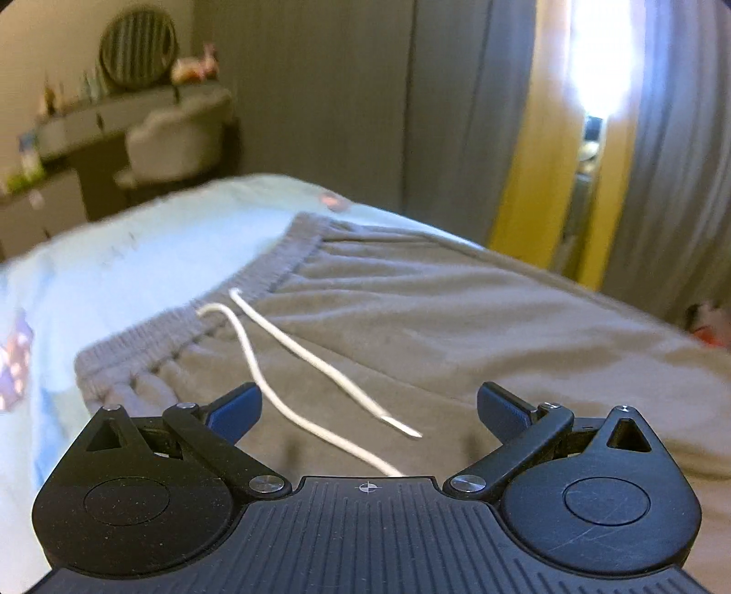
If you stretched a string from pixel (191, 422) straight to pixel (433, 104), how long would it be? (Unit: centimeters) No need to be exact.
It comes to 113 cm.
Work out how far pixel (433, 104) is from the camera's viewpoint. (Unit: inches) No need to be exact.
It's 37 in away.
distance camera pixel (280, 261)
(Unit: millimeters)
It's about 313 mm away.
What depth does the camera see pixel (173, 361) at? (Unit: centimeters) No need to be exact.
It's roughly 22 cm from the lens.
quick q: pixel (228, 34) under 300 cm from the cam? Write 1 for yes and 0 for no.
1
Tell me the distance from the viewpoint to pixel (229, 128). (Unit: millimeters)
It's about 1451 mm away.
